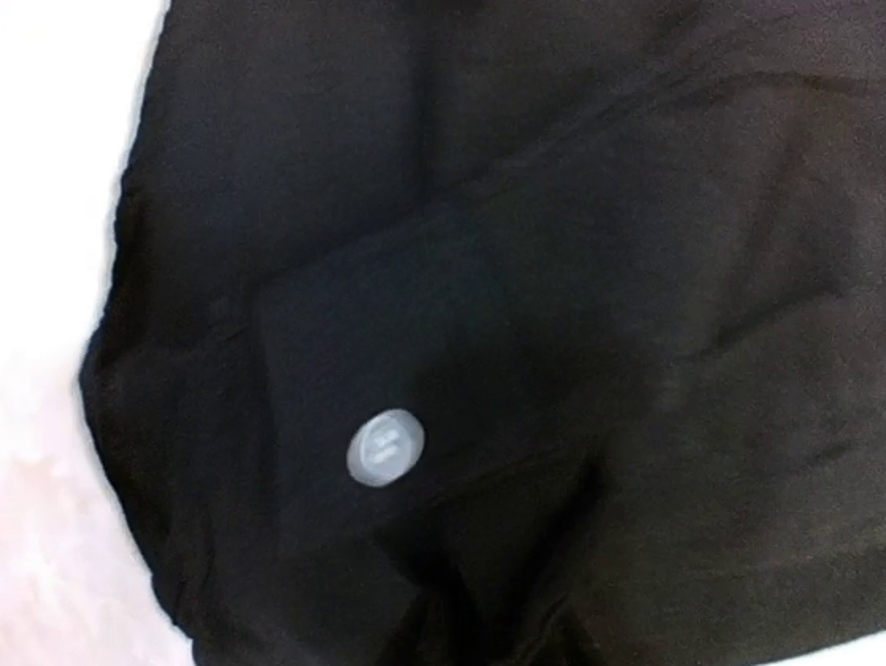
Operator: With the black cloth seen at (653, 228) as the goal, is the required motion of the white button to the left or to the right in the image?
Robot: Right
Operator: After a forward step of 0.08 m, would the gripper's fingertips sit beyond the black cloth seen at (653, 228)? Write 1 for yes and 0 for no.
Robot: 1
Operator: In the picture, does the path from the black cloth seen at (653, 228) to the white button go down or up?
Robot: Down
